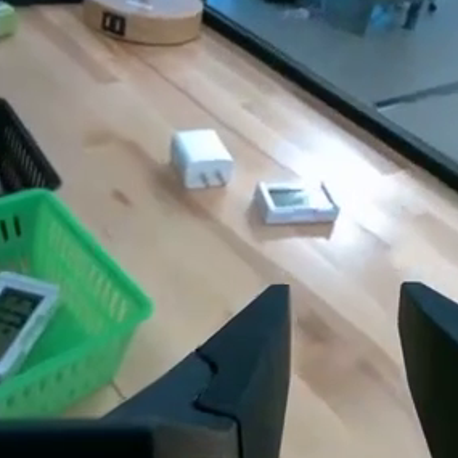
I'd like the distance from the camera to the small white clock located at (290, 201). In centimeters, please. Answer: 41.2 centimeters.
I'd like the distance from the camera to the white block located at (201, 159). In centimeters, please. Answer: 40.6 centimeters.
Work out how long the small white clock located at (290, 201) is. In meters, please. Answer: 0.063 meters.
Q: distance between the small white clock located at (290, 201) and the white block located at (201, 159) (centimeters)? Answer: 7.5 centimeters.
